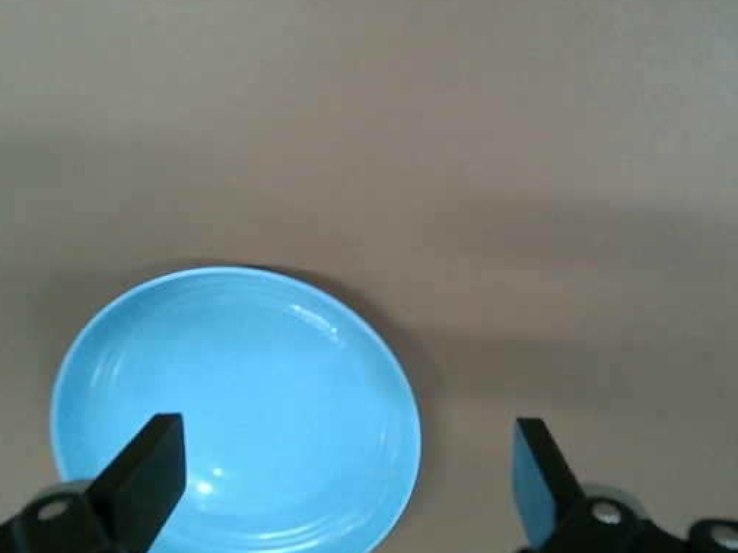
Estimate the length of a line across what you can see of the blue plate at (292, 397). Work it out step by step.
Actual size ≈ 19.7 cm
Opposite edges: (51, 420), (417, 420)
Apparent size = 417 - 51 = 366 px
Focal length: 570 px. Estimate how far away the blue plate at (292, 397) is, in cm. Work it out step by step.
Distance = focal length * actual size / apparent size = 570 * 19.7 / 366 = 30.7 cm
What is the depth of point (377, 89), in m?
0.285
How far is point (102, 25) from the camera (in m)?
0.278
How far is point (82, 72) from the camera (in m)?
0.283
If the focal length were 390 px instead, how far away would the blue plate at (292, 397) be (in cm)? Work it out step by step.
Distance = focal length * actual size / apparent size = 390 * 19.7 / 366 = 21.0 cm
